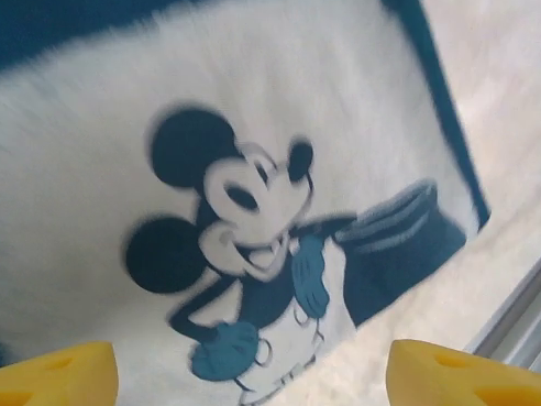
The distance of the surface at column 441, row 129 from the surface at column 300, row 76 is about 8.6 cm.
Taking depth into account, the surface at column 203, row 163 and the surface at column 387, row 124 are 9.2 cm apart.
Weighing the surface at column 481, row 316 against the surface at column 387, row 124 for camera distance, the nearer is the surface at column 387, row 124.
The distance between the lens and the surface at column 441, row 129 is 21.4 cm.
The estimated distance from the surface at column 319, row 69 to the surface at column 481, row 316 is 15.8 cm.
